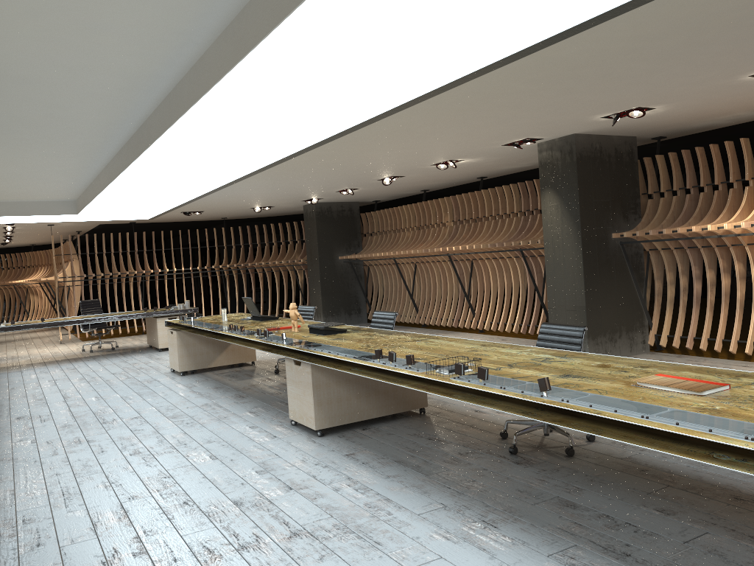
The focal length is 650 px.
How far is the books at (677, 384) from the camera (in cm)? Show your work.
Endpoints: (638, 378), (722, 390)
Real span ~ 39.4 cm
Span in pixels = sqrt((722 - 638)**2 + (390 - 378)**2) = 85 px
Distance from the camera = focal length * real span / span in pixels = 650 * 39.4 / 85 = 301.3 cm
